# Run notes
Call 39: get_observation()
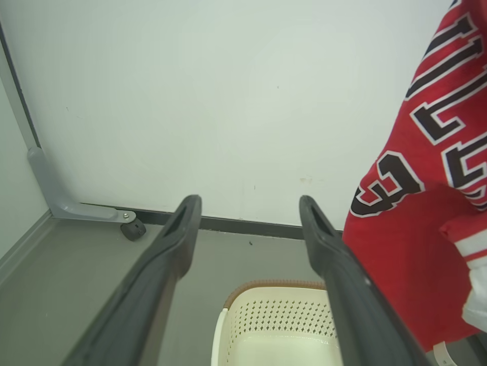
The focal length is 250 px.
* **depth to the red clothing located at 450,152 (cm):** 13.7
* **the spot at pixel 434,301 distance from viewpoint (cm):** 19.2
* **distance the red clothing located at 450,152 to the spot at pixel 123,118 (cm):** 58.0
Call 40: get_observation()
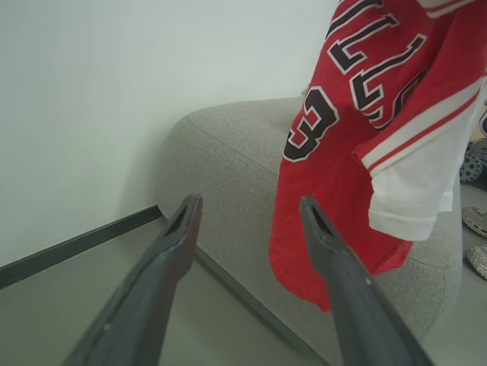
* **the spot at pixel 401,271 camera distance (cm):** 28.8
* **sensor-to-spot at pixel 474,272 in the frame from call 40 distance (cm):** 77.7
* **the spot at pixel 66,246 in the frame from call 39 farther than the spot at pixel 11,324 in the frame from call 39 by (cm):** 16.9
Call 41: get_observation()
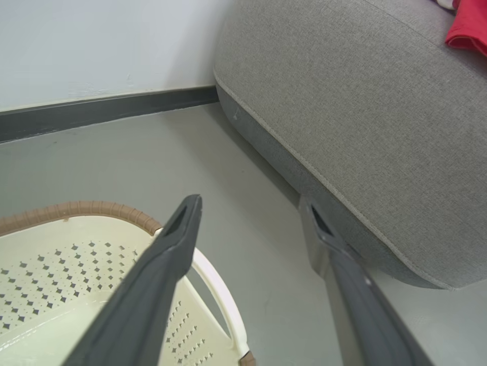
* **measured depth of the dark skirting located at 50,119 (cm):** 38.0
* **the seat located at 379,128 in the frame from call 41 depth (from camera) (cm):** 30.0
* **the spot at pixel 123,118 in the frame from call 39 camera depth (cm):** 55.1
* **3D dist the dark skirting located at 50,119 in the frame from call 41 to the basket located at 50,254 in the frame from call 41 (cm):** 27.9
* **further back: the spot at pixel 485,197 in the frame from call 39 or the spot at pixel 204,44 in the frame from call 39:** spot at pixel 204,44 in the frame from call 39
